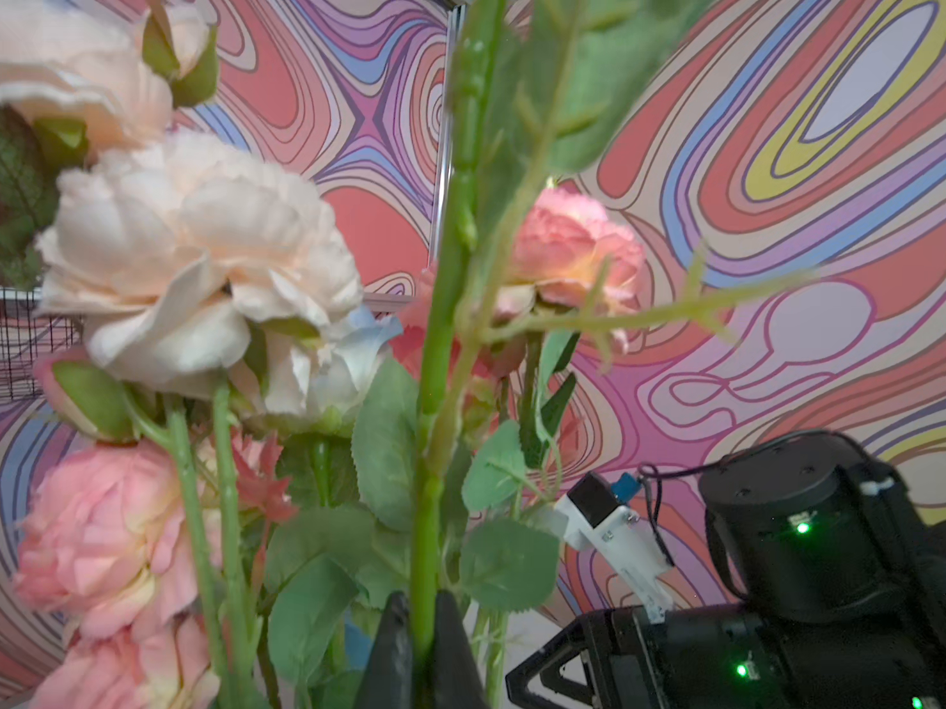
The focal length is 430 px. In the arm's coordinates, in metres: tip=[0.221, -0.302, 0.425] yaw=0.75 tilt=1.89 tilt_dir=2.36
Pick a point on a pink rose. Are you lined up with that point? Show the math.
Pink rose: at (119, 707)
Spot straight below the gripper: (414, 619)
Error right in the image ~ -0.069 m
Error up in the image ~ 0.004 m
Image right, in the arm's axes = (cos(yaw), sin(yaw)) = (cos(0.75), sin(0.75)) = (0.732, 0.682)
Image up, in the arm's axes = (-sin(yaw), cos(yaw)) = (-0.682, 0.732)
Move = error right * image right + error up * image up = -0.069 * (0.732, 0.682) + 0.004 * (-0.682, 0.732) = (-0.053, -0.044) m
Goal = tip + move = (0.221, -0.302) + (-0.053, -0.044) = (0.168, -0.346) m
Distance to move = sqrt((-0.053)**2 + (-0.044)**2) = 0.069 m
Lined up (within 0.02 m)? 0.069 >= 0.02, so no
